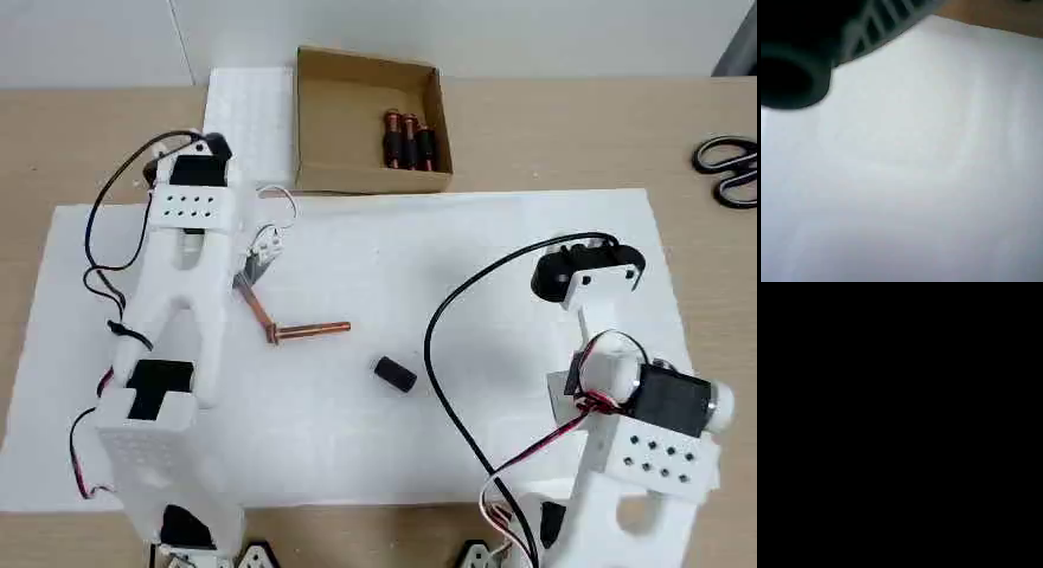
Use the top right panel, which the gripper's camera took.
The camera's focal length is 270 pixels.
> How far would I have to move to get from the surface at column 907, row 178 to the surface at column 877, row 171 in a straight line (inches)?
1.1
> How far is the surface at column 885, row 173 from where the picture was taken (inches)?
8.9
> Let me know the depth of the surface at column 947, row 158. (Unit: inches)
9.0
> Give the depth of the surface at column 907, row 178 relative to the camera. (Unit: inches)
9.0
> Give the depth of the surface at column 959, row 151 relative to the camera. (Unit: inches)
9.0
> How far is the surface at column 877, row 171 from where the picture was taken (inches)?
8.9
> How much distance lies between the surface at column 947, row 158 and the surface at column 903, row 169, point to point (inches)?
1.5
